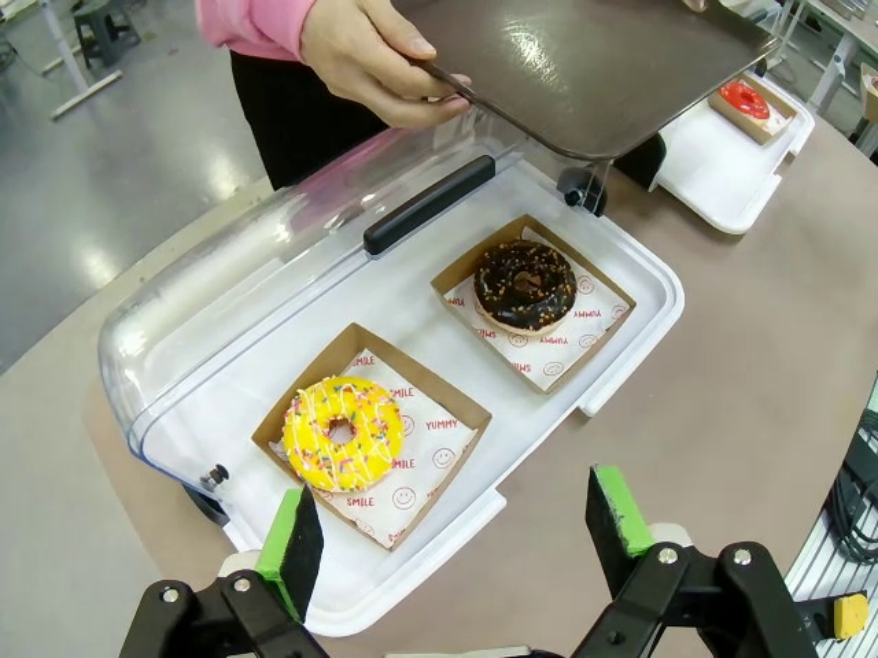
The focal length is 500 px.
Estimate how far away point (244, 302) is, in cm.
25.9
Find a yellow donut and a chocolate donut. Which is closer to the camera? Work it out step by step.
Yellow donut: at (327, 465), depth: about 35.3 cm
Chocolate donut: at (526, 281), depth: about 43.6 cm
Compare the depths: 35.3 < 43.6
Closer: yellow donut
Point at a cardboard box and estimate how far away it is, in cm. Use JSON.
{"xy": [354, 339], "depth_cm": 41.3}
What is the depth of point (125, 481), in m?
0.373
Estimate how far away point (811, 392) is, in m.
0.425
